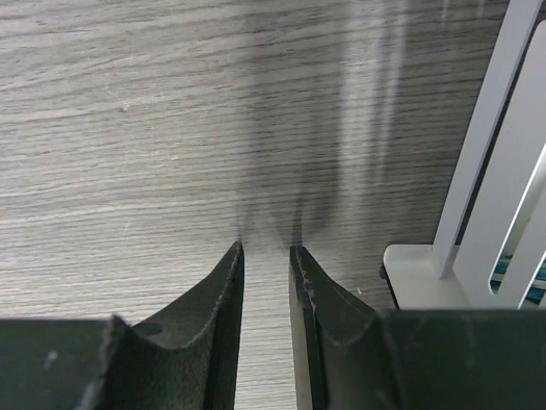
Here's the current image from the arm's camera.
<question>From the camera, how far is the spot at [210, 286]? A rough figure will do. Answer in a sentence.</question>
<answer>That's 4 inches.</answer>
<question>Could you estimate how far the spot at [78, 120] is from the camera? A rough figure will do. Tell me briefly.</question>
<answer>5 inches.</answer>
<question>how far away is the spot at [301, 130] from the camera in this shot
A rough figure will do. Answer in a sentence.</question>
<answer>The camera is 5 inches from the spot at [301, 130].</answer>
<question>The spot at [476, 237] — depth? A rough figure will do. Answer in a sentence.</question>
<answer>That's 5 inches.</answer>
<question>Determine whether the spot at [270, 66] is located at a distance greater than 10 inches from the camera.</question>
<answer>No.</answer>
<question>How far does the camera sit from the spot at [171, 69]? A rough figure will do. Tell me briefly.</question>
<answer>Approximately 5 inches.</answer>
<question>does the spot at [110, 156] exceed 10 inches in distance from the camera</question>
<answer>No.</answer>
